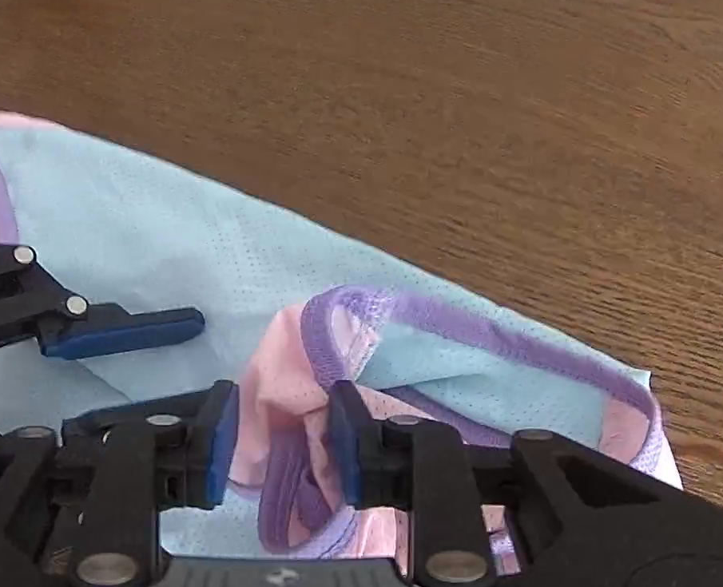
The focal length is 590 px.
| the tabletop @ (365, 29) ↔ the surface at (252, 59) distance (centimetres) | 5.9 |
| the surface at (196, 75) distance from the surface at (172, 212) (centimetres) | 8.5 |
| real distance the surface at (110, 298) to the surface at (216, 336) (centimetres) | 5.4 |
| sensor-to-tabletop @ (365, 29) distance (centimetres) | 27.9 |
